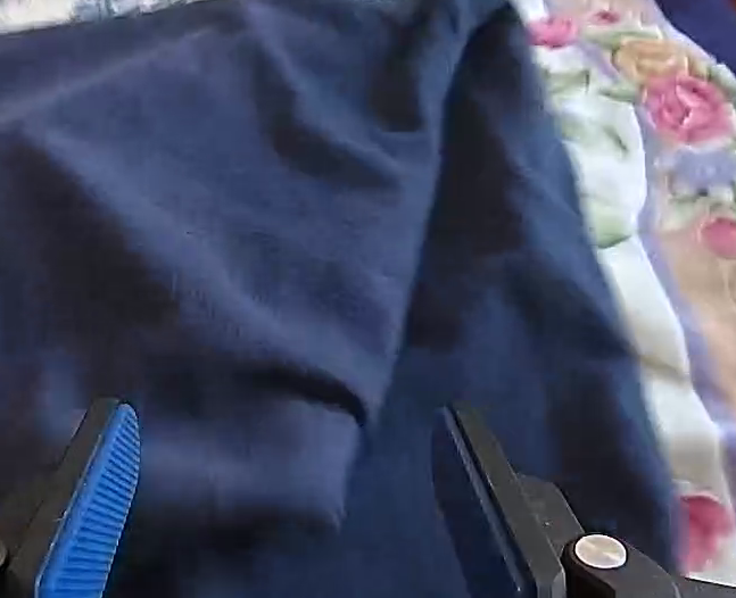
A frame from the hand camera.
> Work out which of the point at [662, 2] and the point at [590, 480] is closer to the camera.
the point at [590, 480]
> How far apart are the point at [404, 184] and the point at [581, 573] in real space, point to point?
~14.3 cm
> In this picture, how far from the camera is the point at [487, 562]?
~8.8 cm
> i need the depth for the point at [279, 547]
~15.1 cm
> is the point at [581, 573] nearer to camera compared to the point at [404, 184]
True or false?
true
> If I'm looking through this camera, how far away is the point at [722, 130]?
~62.1 cm
